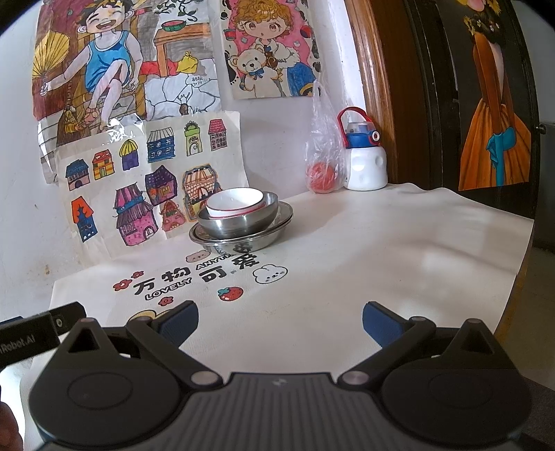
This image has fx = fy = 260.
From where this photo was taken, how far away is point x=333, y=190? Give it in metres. 0.577 m.
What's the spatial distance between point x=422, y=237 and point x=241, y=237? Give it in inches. 10.0 in.
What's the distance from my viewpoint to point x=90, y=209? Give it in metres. 0.371 m.
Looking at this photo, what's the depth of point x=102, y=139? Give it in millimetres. 350 mm.
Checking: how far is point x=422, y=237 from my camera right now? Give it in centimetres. 32.0 cm.
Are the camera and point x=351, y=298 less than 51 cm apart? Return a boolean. True
